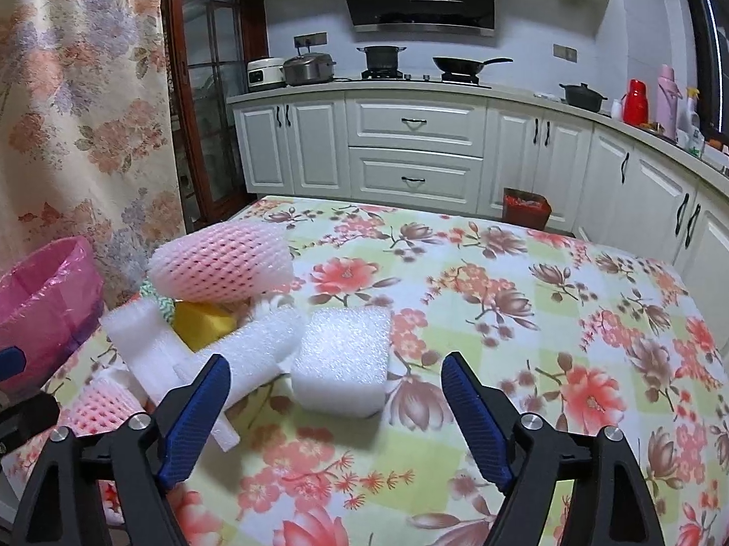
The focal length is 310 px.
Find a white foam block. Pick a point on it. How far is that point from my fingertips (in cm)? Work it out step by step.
Where the fingertips would meet: pixel (338, 364), depth: about 12.9 cm
White foam block: pixel (342, 363), depth: about 18.9 cm
Ahead = object depth - fingertip depth = 18.9 - 12.9 = 6.0 cm
Right of the fingertips: about 0.3 cm
Down from the fingertips: about 1.7 cm
Distance = sqrt(ahead^2 + right^2 + down^2) = sqrt(6.0^2 + 0.3^2 + 1.7^2) = 6.2 cm
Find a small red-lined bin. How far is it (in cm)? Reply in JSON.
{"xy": [527, 207], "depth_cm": 123.1}
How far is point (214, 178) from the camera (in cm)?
200.0
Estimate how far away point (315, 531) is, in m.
0.143
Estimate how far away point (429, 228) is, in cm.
42.4
